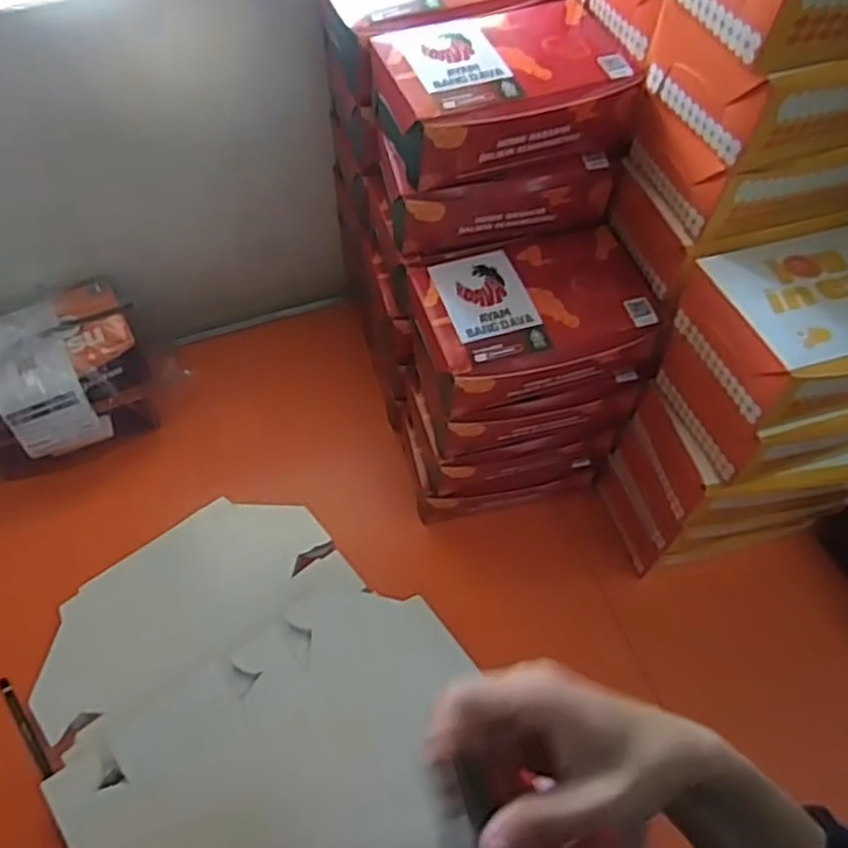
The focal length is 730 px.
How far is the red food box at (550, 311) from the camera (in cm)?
58.5
